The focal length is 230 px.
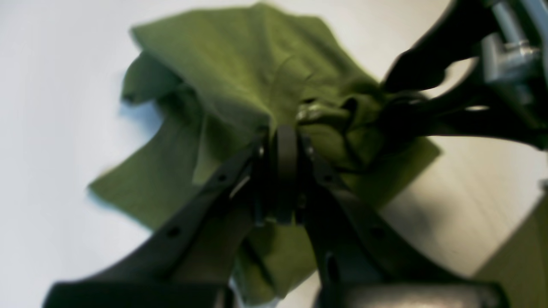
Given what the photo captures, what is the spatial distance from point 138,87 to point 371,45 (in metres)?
0.251

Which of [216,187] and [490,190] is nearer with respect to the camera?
[216,187]

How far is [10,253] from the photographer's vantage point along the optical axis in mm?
136

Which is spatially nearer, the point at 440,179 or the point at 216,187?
the point at 216,187

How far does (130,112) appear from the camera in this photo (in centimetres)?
19.1

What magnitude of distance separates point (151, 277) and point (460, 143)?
286mm

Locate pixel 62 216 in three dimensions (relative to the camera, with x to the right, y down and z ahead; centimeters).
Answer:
(-14.2, 4.0, 15.0)

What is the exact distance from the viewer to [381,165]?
0.183 metres

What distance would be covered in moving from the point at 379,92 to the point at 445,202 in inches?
4.65

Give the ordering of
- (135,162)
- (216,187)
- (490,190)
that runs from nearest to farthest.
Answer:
(216,187) < (135,162) < (490,190)

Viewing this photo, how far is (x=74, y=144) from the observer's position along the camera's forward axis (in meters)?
0.173

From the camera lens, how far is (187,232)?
0.201ft

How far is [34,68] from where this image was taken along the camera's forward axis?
0.195 m

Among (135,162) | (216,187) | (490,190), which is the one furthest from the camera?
(490,190)

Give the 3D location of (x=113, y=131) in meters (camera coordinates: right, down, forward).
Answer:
(-0.130, -0.020, 0.182)

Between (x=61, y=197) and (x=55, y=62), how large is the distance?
128 millimetres

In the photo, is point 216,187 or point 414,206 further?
point 414,206

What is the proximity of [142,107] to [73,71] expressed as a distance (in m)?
0.073

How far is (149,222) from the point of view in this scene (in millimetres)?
149

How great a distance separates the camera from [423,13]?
31.7 centimetres

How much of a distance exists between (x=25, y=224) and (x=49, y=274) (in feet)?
0.123

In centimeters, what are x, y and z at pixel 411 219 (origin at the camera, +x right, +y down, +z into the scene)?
(11.4, 5.4, 19.9)

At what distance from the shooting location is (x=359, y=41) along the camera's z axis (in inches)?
10.80
